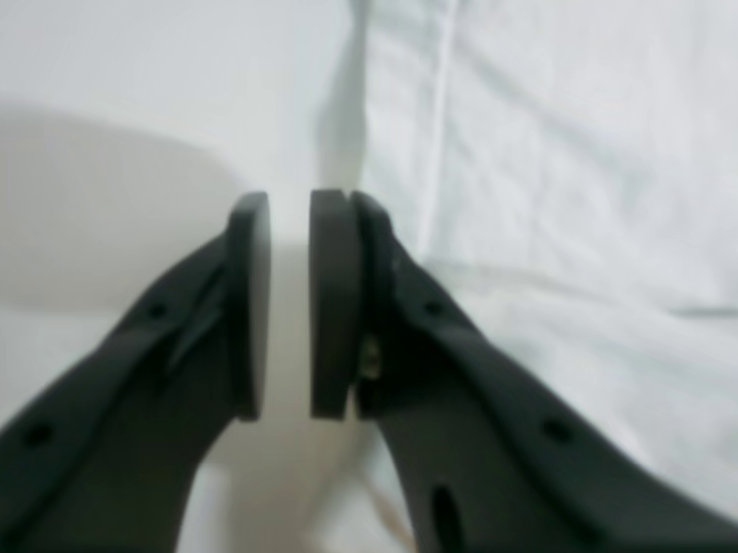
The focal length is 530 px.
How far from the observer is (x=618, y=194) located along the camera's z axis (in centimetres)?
15.0

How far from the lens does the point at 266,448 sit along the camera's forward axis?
14.0 centimetres

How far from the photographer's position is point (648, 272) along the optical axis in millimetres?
157

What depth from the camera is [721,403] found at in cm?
17.4

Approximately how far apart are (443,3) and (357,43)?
23 millimetres

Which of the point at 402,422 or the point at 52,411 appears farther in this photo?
the point at 402,422

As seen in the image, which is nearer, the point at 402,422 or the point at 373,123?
the point at 402,422

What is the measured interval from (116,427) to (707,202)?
0.161 metres

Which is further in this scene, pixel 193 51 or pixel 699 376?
pixel 699 376

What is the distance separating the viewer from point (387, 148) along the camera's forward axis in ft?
0.433

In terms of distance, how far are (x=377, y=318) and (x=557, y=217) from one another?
0.077m

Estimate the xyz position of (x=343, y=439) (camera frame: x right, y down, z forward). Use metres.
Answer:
(-0.007, 0.044, 0.144)

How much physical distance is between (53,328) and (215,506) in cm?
6.3

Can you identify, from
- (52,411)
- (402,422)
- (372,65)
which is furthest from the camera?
(372,65)

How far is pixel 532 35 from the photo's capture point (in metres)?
0.136

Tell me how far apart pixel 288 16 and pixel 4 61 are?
0.065 m

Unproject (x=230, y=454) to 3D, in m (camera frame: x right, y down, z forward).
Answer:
(-0.037, 0.047, 0.137)

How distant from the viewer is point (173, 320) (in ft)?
0.259

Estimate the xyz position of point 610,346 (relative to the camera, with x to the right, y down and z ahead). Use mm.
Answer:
(67, 20, 160)

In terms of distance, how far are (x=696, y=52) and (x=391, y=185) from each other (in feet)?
0.292

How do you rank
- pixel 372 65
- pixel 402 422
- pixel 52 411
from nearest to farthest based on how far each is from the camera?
pixel 52 411, pixel 402 422, pixel 372 65

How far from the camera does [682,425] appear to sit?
173mm

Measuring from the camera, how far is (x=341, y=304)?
9.1 cm
